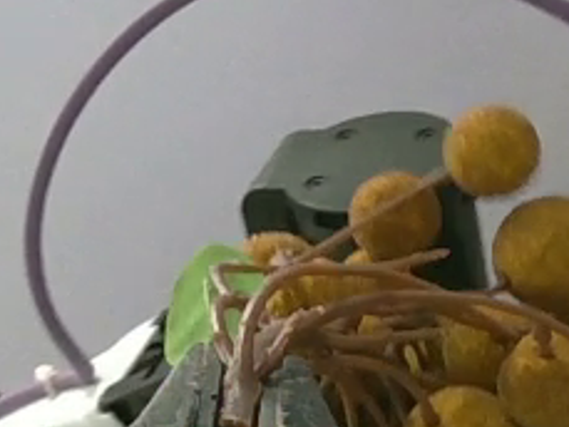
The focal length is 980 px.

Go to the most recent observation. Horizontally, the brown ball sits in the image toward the right.
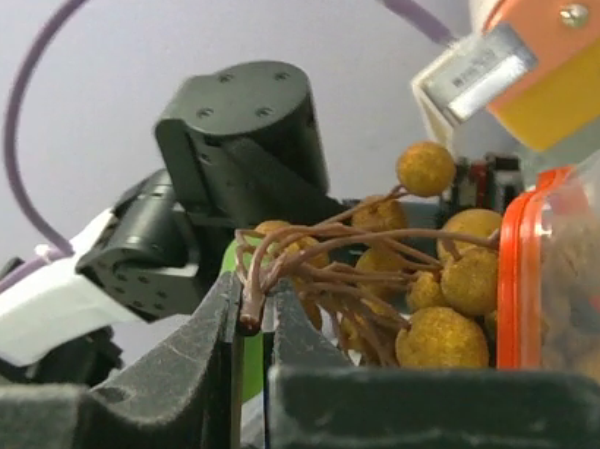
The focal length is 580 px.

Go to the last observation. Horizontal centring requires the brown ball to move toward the left.
